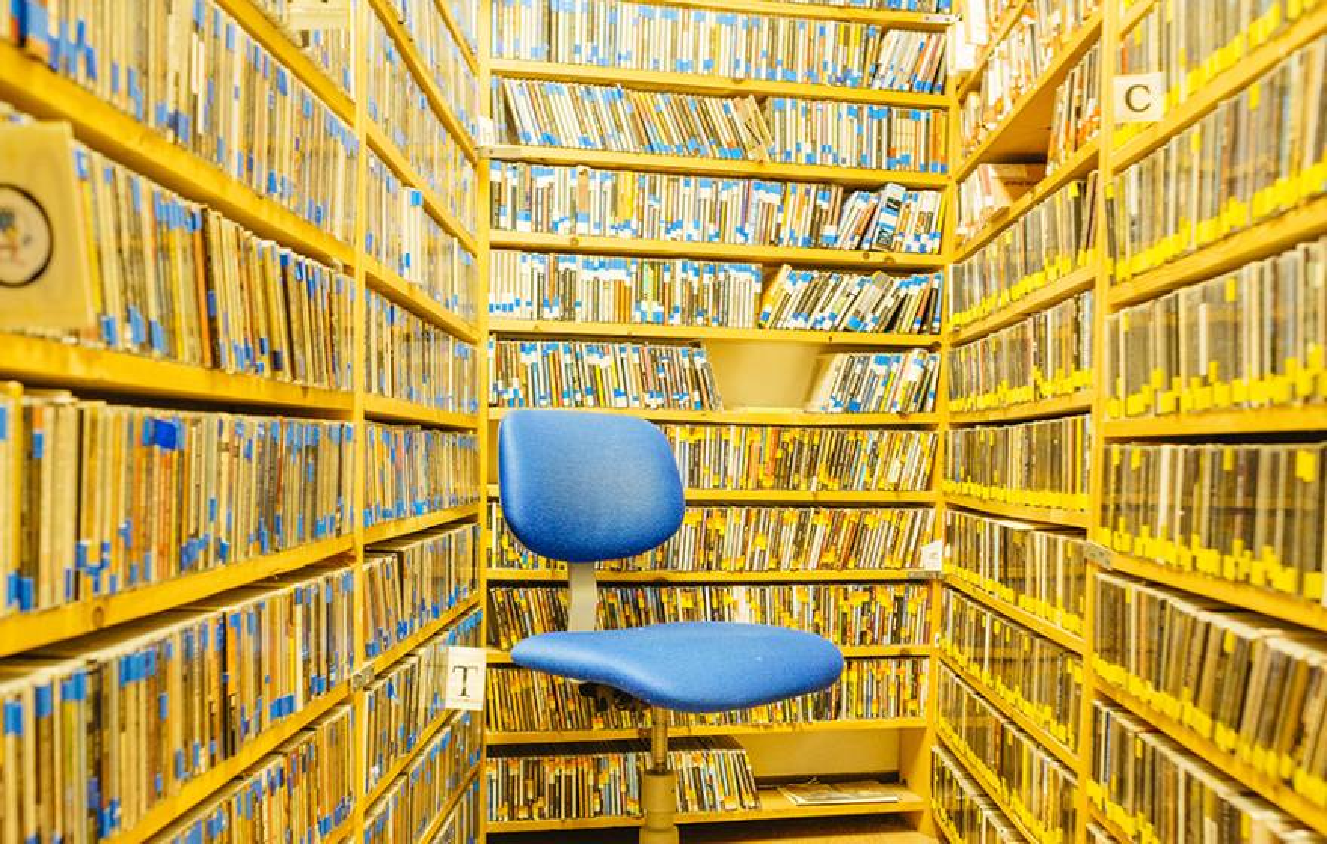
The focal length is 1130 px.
How far does the camera sit from the chair seat cushion?
[1] 79 centimetres [2] 152 centimetres
Answer:
[2]
farther from camera: the wooden shelf board @ x=706, y=82 or the chair backrest?
[1] the wooden shelf board [2] the chair backrest
Answer:
[1]
What depth would a depth sensor at the camera report for the bottom shelf @ x=748, y=816?
[1] 147 centimetres [2] 210 centimetres
Answer:
[2]
Would you say the surface at x=35, y=466 lies more than 70 centimetres from where the camera is?
[1] No [2] Yes
Answer:
[2]
What is the distance between the camera and the surface at x=125, y=440?
[1] 220 centimetres [2] 103 centimetres
Answer:
[2]
